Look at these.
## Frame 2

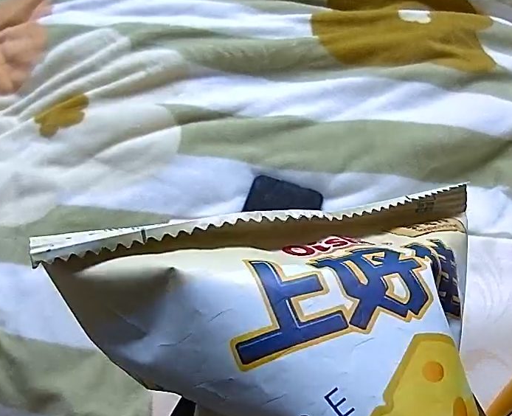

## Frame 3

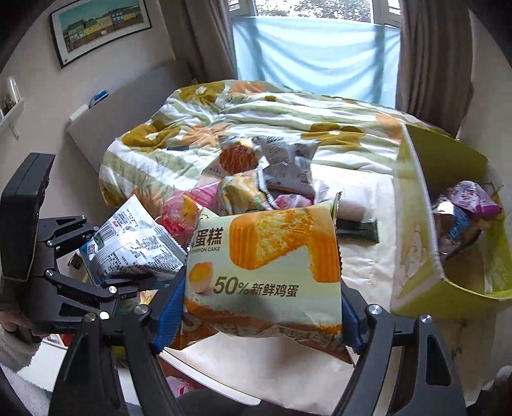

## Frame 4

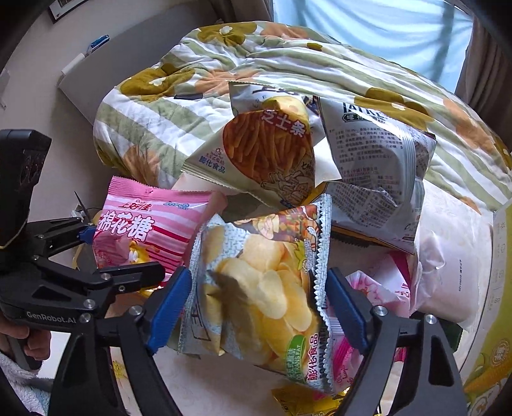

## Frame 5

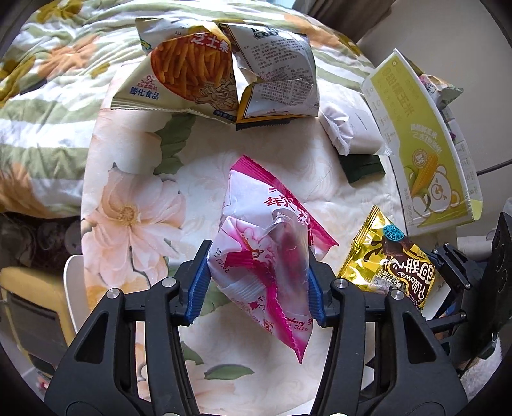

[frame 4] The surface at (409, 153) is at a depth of 9.2 cm.
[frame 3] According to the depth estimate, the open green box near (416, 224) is 18.7 cm from the camera.
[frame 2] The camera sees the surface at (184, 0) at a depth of 58.7 cm.
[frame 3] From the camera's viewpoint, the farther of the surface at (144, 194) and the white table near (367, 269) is the surface at (144, 194).
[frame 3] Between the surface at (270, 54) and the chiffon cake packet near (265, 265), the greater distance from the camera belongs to the surface at (270, 54).
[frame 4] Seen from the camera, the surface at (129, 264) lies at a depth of 10.7 cm.
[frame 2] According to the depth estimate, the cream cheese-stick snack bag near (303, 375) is 7.0 cm from the camera.
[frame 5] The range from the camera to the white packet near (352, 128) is 20.0 cm.
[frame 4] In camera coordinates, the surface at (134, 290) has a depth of 10.3 cm.
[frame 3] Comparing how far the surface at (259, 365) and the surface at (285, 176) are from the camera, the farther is the surface at (285, 176).
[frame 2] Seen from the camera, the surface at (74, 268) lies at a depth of 8.0 cm.
